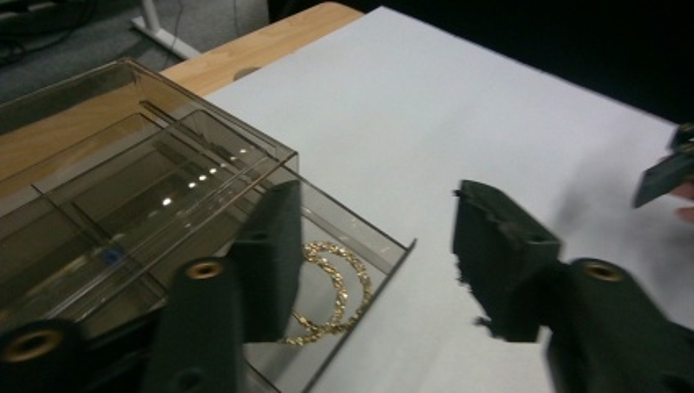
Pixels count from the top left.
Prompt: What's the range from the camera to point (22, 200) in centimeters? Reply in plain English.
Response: In camera coordinates, point (22, 200) has a depth of 20.2 cm.

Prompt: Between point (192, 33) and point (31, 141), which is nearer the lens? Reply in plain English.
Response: Comparing point (31, 141) with point (192, 33), the nearer to the camera is point (31, 141).

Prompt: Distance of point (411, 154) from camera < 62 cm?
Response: Yes.

